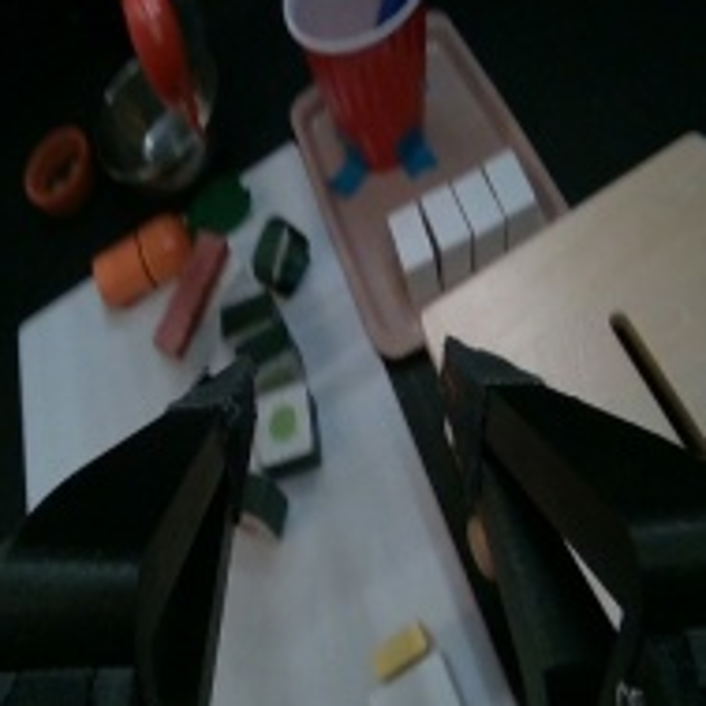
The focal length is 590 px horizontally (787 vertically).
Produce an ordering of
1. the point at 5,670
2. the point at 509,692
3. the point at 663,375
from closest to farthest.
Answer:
the point at 5,670 < the point at 663,375 < the point at 509,692

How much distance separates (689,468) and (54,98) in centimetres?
66.3

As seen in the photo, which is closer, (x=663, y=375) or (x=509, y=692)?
(x=663, y=375)

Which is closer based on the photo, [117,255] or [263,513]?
[263,513]

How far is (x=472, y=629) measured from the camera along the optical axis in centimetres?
32.1

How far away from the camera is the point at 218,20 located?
0.57 meters

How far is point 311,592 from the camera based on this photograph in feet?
1.13

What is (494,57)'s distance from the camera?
45.9 centimetres

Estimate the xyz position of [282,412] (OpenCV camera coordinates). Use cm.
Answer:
(-4.5, 2.8, 36.7)

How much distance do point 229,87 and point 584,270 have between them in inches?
14.79

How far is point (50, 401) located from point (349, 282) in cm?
24.1

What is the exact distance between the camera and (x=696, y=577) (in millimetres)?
74

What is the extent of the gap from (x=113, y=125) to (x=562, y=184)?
0.37m

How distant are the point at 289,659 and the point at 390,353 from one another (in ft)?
0.49

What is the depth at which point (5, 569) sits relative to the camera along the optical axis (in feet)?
0.24

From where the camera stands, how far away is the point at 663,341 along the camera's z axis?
245 millimetres

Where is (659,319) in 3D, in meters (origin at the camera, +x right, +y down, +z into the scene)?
(0.127, -0.011, 0.249)

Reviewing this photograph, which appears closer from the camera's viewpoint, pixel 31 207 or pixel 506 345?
pixel 506 345

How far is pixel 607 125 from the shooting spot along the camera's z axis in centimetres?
40.9

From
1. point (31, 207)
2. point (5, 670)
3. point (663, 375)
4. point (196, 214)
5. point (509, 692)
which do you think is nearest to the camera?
point (5, 670)

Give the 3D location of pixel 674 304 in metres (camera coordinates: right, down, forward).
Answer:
(0.133, -0.015, 0.250)

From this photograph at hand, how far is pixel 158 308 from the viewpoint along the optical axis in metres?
0.45

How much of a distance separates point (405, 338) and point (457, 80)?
0.581 feet
